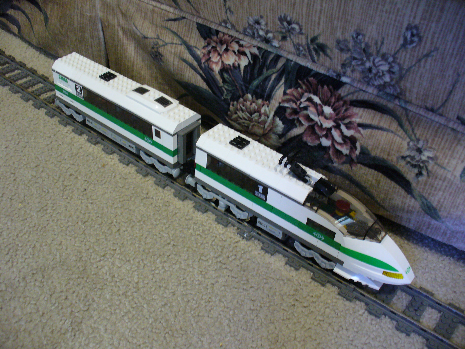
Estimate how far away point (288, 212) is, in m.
0.48
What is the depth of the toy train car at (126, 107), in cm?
63.7
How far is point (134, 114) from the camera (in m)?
0.61
